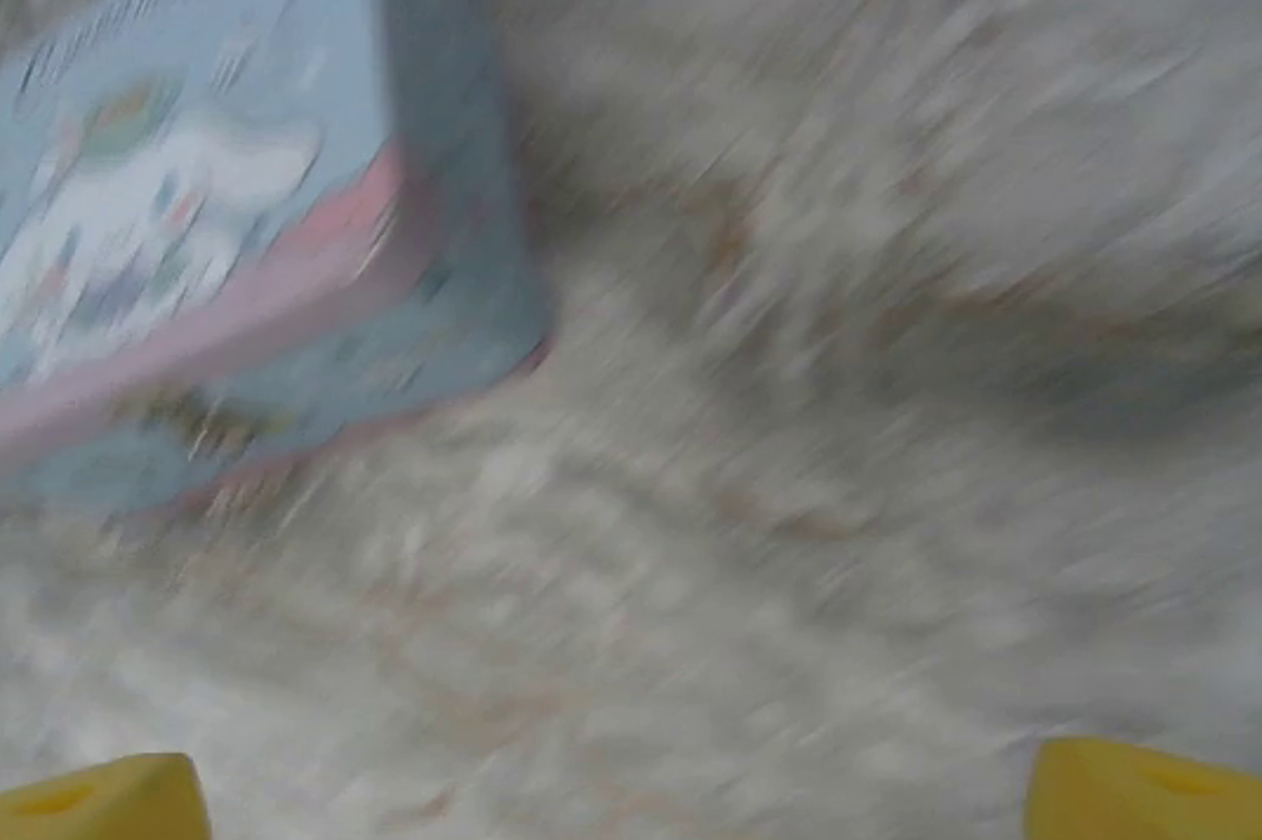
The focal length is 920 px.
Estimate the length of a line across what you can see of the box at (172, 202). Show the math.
Real size ≈ 13.9 cm
Edge pixels: (95, 5), (275, 465)
Size in pixels = √((275 - 95)² + (465 - 5)²) = 494 px
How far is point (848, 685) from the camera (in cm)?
19.9
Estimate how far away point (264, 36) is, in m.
0.222
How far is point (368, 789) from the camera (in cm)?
24.2
